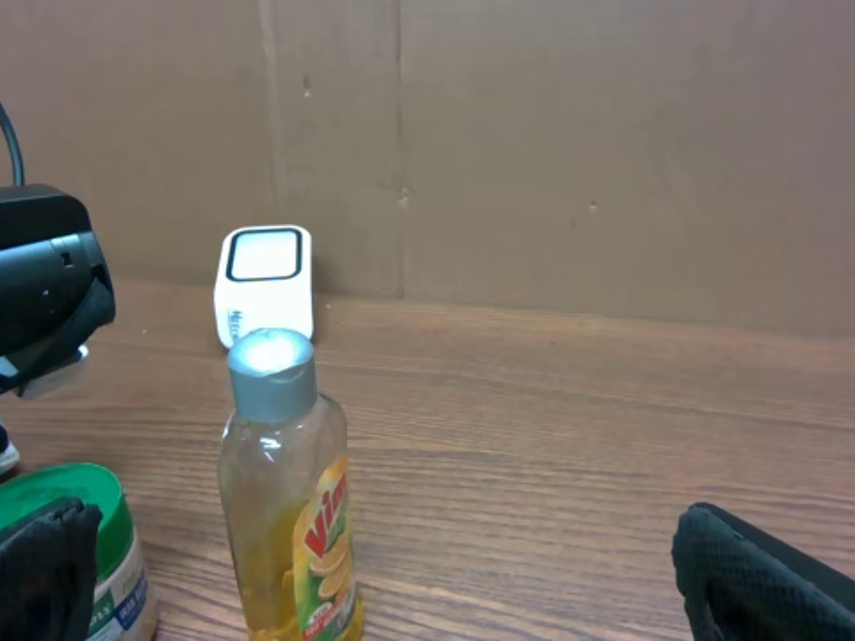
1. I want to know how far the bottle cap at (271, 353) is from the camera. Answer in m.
The bottle cap at (271, 353) sits about 0.206 m away.
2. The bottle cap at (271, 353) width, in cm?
About 3.0 cm, judging by the image.
